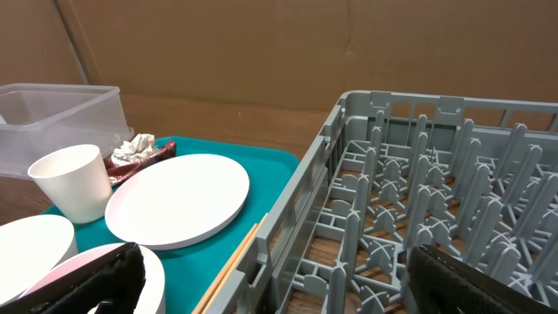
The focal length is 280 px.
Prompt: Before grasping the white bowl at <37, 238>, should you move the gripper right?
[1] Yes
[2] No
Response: 2

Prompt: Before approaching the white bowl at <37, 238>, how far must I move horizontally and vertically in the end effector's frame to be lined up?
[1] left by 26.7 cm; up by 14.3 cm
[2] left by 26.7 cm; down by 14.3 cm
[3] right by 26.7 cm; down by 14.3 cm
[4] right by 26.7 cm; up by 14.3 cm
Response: 2

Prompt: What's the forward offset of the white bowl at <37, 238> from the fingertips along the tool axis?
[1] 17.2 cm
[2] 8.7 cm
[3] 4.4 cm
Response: 1

